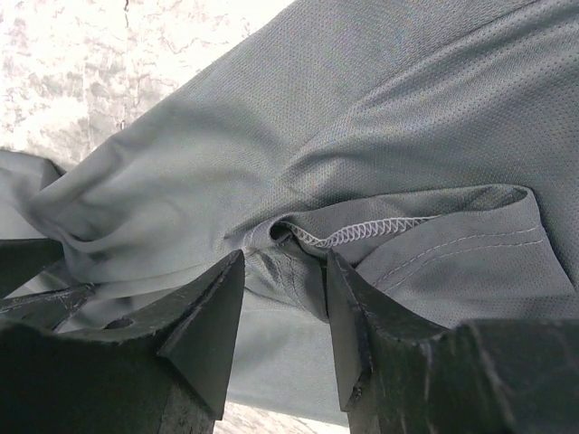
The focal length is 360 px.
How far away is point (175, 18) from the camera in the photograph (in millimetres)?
181

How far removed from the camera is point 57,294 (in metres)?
0.233

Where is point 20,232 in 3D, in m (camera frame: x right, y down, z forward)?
(-0.234, 0.015, 0.297)

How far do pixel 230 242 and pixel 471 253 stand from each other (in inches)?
4.45

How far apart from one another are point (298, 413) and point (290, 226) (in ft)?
0.479

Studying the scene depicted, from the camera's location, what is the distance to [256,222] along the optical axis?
0.173m

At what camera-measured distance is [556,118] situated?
0.113 metres

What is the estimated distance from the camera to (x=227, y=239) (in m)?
0.186

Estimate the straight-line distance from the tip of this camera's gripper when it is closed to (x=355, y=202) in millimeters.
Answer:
38

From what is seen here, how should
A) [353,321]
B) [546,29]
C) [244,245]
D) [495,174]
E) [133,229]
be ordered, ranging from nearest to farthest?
[353,321] → [546,29] → [495,174] → [244,245] → [133,229]

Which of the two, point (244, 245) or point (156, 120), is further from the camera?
point (156, 120)

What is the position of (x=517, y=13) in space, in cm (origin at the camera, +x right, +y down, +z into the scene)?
(6.7, -6.2, 10.7)

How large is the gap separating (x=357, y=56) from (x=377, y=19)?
0.046 ft

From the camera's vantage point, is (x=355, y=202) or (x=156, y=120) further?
(x=156, y=120)

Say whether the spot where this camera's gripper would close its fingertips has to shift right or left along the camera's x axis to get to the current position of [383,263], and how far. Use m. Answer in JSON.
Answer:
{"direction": "right", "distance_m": 0.042}

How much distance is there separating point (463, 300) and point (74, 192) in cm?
24.1

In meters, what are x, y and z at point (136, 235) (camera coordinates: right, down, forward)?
(-0.105, 0.013, 0.231)

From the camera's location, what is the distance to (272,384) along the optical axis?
0.226m

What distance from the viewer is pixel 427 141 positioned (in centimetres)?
12.9

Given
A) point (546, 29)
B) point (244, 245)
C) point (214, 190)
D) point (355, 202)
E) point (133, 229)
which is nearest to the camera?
point (546, 29)

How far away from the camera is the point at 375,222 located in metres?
0.150

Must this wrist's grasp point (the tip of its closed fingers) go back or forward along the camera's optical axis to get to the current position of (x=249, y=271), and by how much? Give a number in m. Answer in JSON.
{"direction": "forward", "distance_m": 0.037}

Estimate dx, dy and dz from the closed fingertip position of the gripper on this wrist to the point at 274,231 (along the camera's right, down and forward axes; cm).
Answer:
(-0.5, -1.1, 1.1)

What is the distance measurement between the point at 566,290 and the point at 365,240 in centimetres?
7.5

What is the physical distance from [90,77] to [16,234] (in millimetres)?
169

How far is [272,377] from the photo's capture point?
22.4 centimetres

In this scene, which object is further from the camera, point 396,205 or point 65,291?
point 65,291
